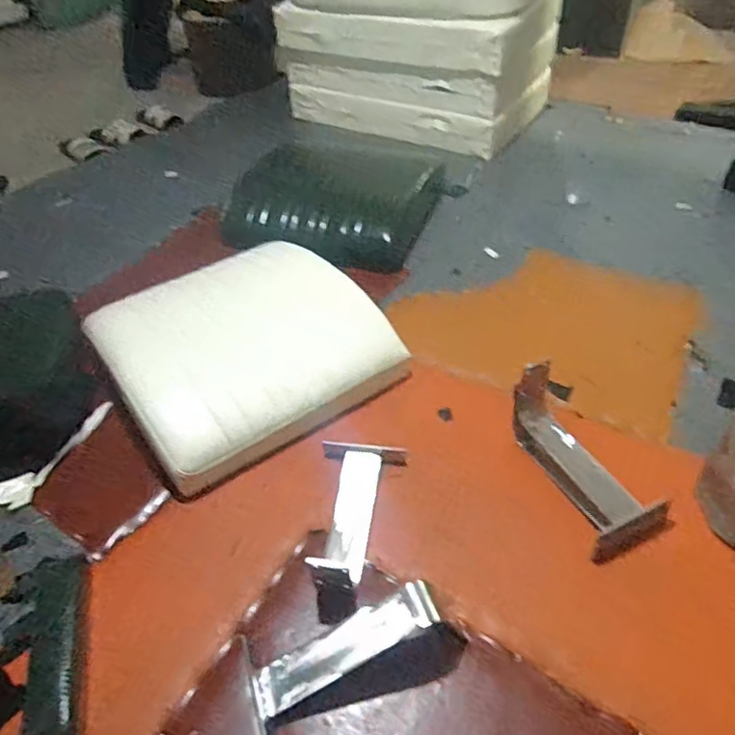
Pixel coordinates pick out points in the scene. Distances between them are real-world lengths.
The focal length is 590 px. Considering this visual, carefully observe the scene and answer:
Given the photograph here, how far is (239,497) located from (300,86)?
5.720ft

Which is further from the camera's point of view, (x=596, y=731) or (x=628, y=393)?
(x=628, y=393)

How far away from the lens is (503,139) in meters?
2.013

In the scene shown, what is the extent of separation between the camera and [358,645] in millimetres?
753

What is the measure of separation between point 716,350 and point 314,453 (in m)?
0.816

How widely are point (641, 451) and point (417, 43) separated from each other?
1.455 meters

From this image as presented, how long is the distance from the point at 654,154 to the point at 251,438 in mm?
1610

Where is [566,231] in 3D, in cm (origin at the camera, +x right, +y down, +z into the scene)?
(55.5, -38.0, 163.2)

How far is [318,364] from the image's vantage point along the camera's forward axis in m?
1.113

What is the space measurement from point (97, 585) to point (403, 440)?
1.792ft

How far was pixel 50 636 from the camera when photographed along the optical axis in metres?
0.808

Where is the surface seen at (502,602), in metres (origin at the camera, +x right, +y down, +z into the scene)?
(0.198, 0.345, 0.861)

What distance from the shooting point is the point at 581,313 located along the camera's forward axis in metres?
1.456

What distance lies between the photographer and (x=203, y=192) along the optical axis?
2117 mm

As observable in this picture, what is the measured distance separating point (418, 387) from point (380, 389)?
75mm

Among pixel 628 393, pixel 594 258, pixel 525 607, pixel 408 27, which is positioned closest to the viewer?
pixel 525 607

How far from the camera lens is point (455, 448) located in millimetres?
1071

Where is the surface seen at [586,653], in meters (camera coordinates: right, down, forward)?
(0.301, 0.392, 0.803)

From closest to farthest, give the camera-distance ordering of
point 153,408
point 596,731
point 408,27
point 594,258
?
1. point 596,731
2. point 153,408
3. point 594,258
4. point 408,27

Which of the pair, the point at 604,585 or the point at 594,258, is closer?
the point at 604,585

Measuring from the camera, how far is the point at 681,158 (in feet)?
5.981

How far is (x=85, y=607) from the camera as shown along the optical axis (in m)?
0.854

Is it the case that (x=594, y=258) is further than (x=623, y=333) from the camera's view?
Yes
